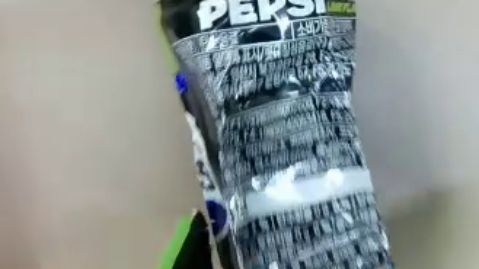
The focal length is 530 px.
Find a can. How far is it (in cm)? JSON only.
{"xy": [259, 37], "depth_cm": 11.1}
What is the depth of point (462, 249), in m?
0.172
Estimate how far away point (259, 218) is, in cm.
11.8
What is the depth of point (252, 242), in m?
0.119
